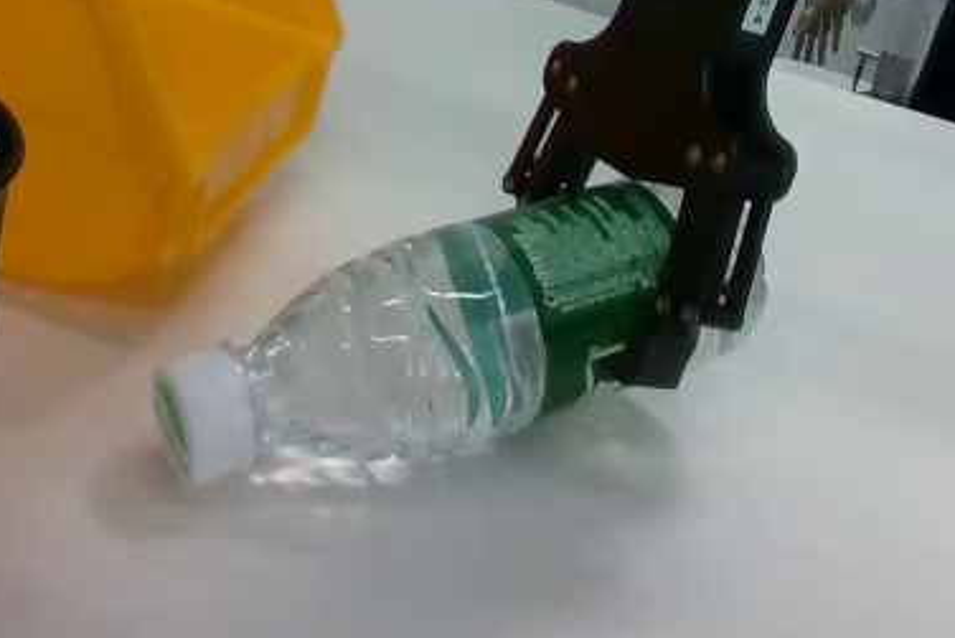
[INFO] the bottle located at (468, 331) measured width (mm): 58
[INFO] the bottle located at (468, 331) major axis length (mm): 141
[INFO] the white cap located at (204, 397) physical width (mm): 22
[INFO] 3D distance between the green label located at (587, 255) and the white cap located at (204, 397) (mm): 113
